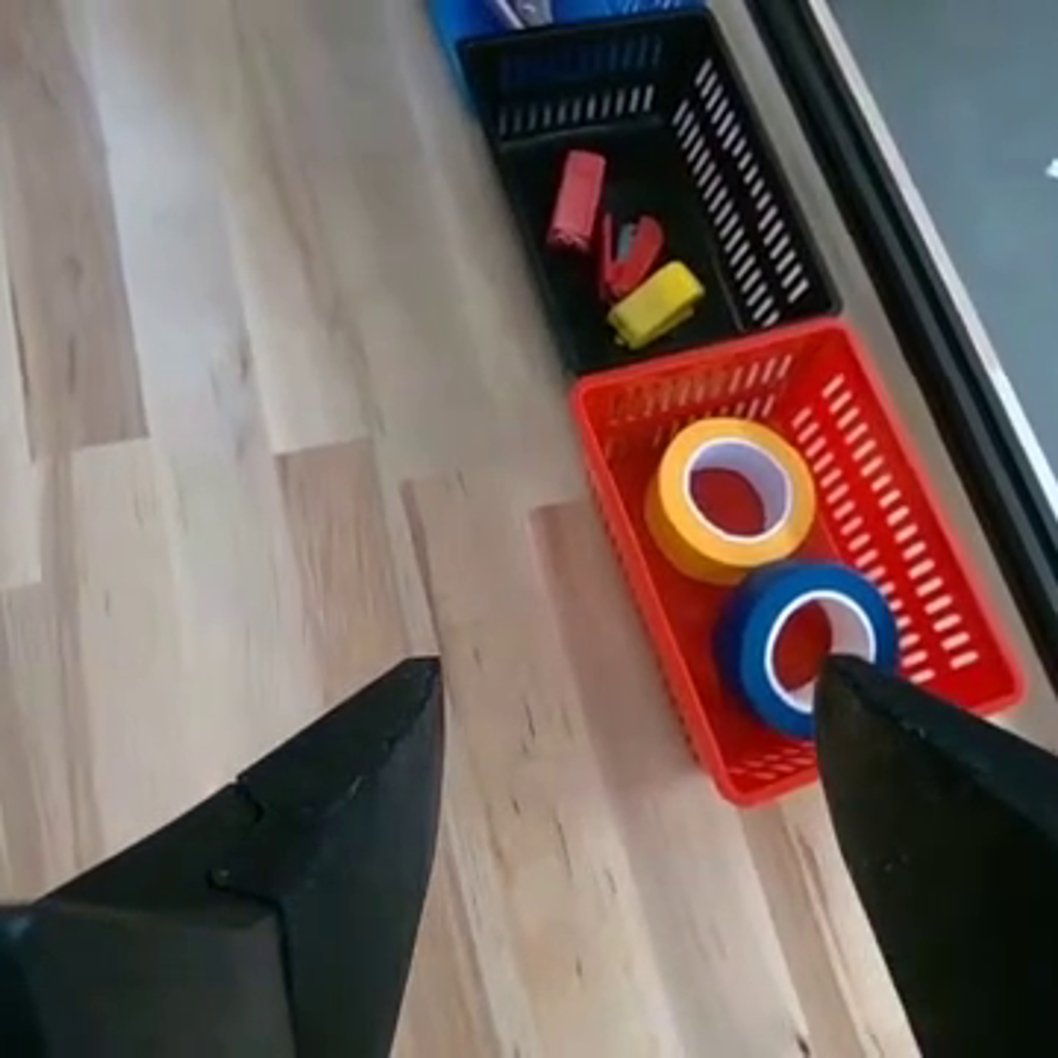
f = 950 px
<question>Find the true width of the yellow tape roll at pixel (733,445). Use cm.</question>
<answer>about 6.4 cm</answer>
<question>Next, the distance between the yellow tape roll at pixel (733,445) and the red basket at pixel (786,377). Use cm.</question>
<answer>about 3.7 cm</answer>
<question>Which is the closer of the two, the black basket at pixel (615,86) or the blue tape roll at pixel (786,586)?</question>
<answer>the blue tape roll</answer>
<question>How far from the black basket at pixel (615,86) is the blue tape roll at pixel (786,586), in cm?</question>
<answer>about 24.1 cm</answer>
